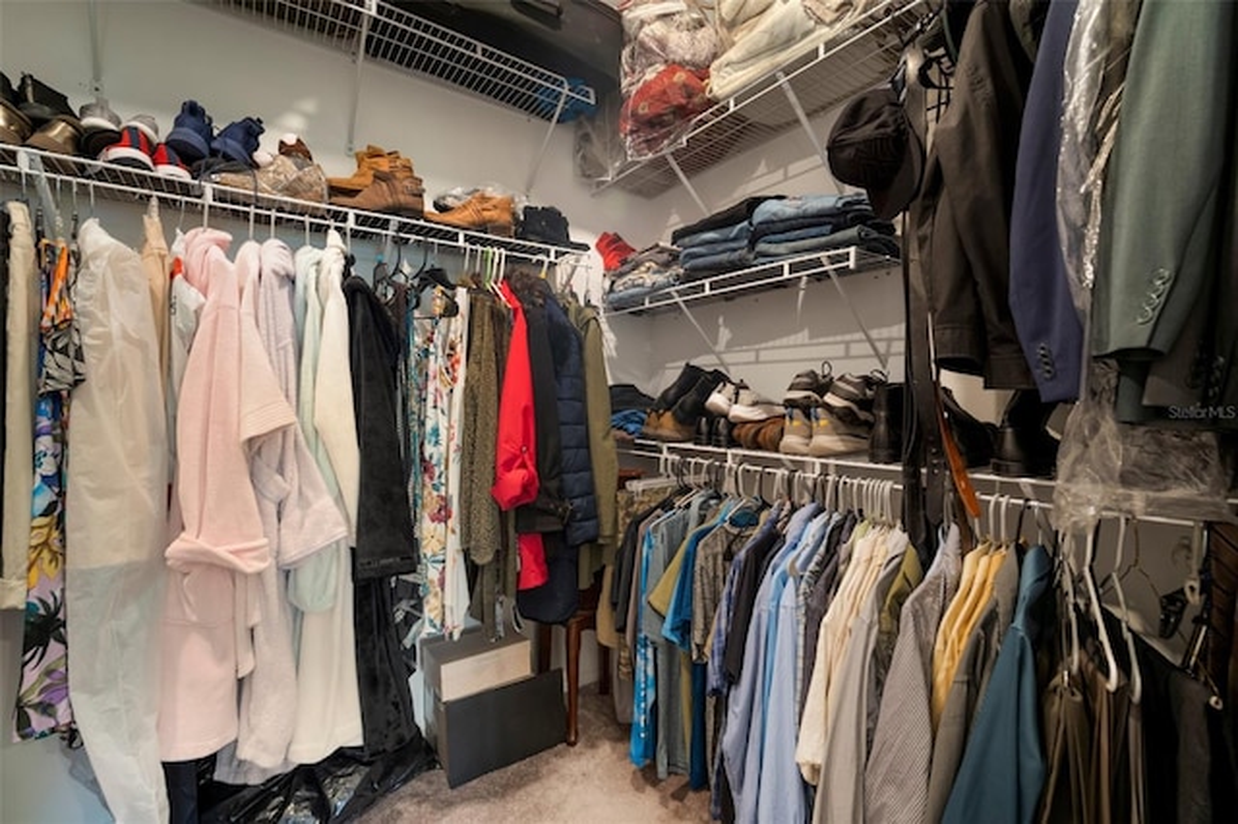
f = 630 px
width (the black hat at x=877, y=151) ... 17 cm
the brown leather boot at x=387, y=196 grip opening ... 11 cm
length estimate for the hanging clothes at x=213, y=511 ... 110 cm
the floral print dress at x=49, y=511 major axis length ... 99 cm
far object the floral print dress at x=49, y=511 vs the brown leather boot at x=387, y=196 ... The brown leather boot
